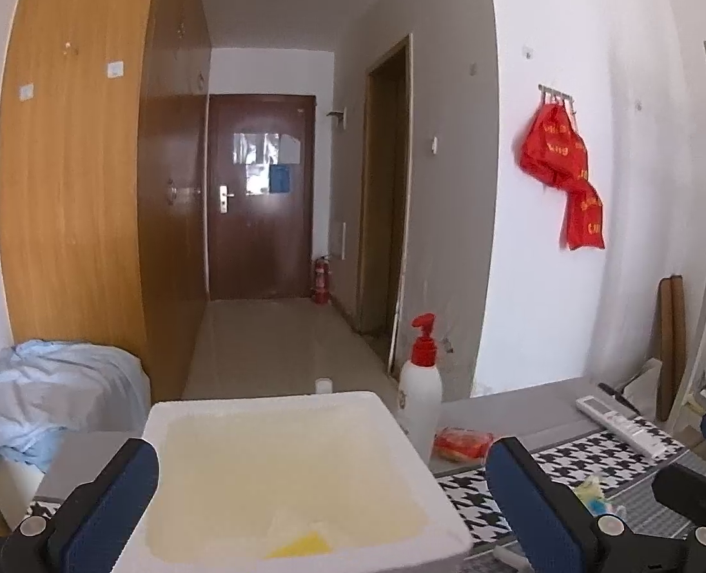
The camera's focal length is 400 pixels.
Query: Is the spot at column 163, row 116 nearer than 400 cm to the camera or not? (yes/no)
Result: Yes
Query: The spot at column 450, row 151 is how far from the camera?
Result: Estimated at 170 cm.
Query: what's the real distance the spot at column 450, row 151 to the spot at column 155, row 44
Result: Roughly 132 cm in a straight line.
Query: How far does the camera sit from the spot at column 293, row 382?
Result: It's 223 cm away.
